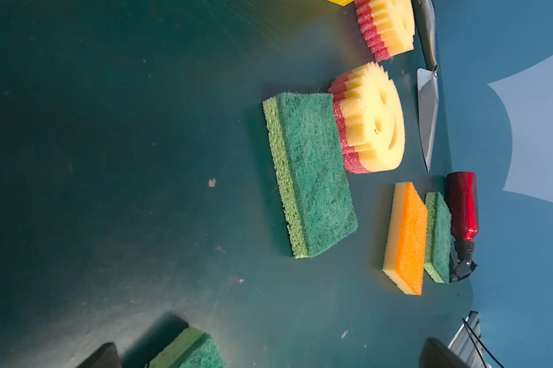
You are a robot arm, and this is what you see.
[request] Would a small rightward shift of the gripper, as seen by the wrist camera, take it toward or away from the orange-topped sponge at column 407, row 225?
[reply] toward
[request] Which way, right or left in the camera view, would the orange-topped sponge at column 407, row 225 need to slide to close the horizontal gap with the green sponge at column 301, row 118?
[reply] left
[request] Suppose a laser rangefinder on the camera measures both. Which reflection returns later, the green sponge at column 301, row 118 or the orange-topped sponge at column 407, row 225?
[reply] the orange-topped sponge
